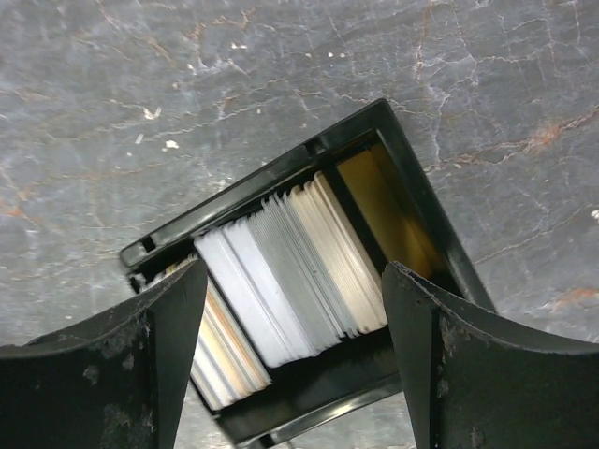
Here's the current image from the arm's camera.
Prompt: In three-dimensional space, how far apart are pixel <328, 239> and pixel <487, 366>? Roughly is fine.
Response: ~13 cm.

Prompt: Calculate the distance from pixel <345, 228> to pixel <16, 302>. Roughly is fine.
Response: ~26 cm.

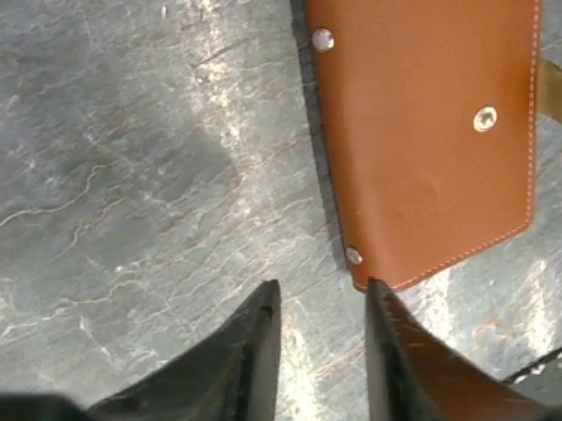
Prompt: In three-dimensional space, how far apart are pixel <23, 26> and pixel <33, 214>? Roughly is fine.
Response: ~5 cm.

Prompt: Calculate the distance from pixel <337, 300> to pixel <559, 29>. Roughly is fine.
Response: ~13 cm.

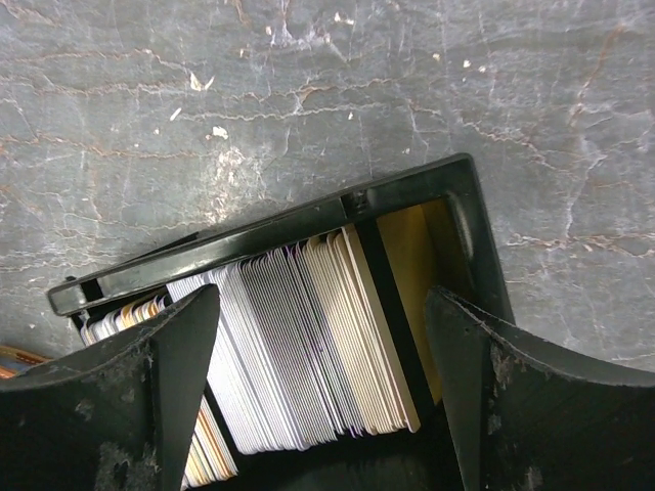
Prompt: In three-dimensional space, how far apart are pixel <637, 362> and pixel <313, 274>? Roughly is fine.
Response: ~17 cm.

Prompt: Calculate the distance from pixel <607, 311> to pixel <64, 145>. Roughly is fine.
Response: ~28 cm.

